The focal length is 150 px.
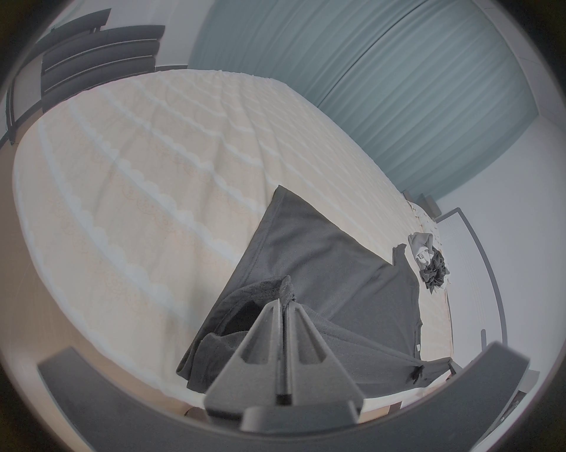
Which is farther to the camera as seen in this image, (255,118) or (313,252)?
(255,118)

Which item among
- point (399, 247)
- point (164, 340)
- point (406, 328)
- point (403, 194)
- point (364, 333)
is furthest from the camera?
point (403, 194)

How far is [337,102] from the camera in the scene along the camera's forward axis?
112.1 cm

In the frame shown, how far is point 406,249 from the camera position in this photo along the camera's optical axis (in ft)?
1.776

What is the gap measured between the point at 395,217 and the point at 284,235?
27.68 inches

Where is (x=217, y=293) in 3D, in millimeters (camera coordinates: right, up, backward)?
(-64, -67, -138)

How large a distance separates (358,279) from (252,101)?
0.579 meters

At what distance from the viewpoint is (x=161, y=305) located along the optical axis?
0.104 meters

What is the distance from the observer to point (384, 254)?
384 mm

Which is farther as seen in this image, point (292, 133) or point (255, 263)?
point (292, 133)

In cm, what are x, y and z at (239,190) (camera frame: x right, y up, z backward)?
(-6.0, 5.2, -21.3)

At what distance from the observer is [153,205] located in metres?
0.136

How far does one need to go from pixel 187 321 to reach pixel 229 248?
0.087 m

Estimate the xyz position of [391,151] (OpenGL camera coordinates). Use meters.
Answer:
(1.106, 0.753, -1.247)

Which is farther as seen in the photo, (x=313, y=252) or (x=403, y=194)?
(x=403, y=194)

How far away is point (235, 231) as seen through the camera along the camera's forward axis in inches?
7.15

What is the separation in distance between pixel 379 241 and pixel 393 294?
154 millimetres

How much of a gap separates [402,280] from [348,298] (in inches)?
12.09

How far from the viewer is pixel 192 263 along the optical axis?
137 millimetres

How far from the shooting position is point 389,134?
1141 millimetres

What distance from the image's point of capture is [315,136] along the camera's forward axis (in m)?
0.533

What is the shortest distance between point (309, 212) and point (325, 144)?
435mm

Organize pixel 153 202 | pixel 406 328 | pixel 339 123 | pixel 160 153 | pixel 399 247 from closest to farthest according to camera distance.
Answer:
pixel 153 202 < pixel 160 153 < pixel 406 328 < pixel 399 247 < pixel 339 123
